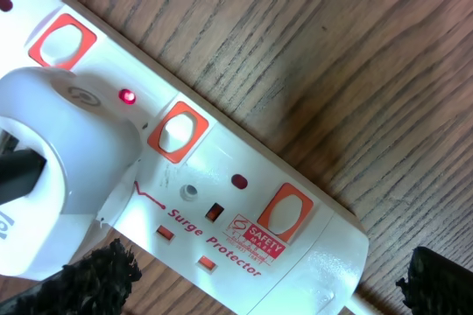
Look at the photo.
How far away from the fingertips is the small red light seen at (127, 96) (metres)? Tell me briefly. Answer: About 0.08 m straight-line.
Going 0.02 m along the direction the fingers point: short of the orange-rimmed switch seen at (177, 132) still? Answer: Yes.
If the gripper were to line up with the orange-rimmed switch seen at (177, 132), would it shift left or right? Tell me briefly. Answer: left
How far is the orange-rimmed switch seen at (177, 132) displaced vertically from the end effector's aim, in the end effector frame (metres)? Answer in a sentence. Answer: You need 0.03 m up.
